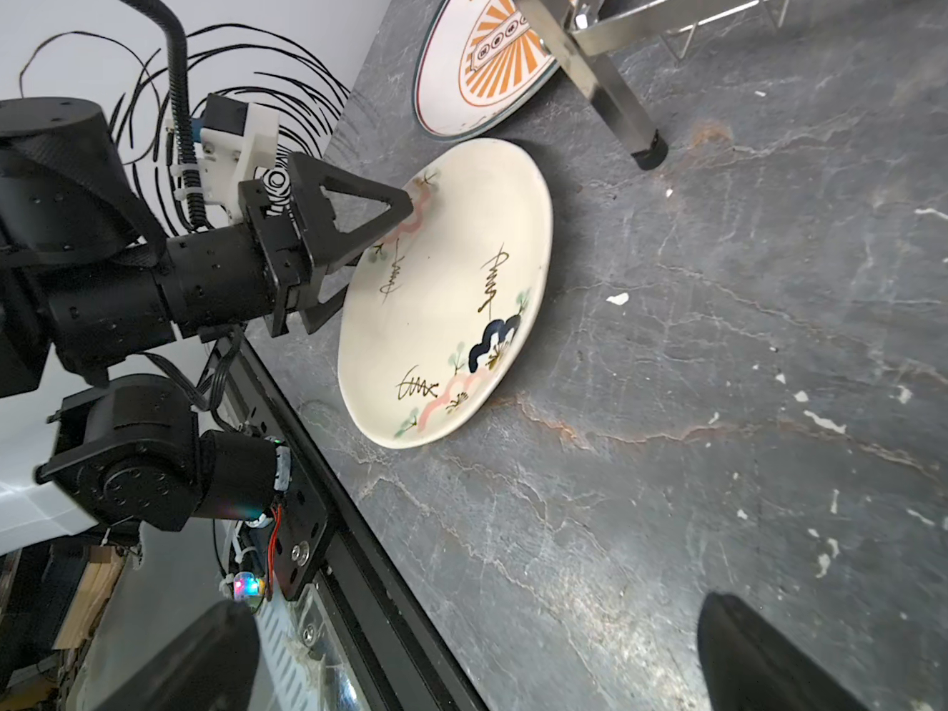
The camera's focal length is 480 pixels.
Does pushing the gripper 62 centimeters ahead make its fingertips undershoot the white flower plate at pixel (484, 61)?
No.
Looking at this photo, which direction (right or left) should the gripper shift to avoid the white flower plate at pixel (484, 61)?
Left.
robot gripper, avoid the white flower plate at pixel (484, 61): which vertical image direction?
Down.
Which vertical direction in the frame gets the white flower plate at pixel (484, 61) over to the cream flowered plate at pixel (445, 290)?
Down.
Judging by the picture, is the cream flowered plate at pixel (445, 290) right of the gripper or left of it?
Left.
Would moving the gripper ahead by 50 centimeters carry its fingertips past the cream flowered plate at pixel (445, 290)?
Yes.
